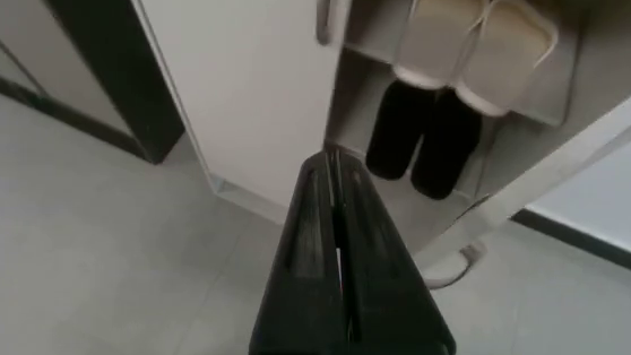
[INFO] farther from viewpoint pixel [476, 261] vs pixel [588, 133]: Pixel [476, 261].
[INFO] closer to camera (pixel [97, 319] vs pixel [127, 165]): Pixel [97, 319].
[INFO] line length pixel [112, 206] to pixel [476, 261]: 104cm.
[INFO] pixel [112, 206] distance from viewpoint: 103cm.
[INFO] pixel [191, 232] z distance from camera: 101cm.
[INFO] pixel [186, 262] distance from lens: 98cm.
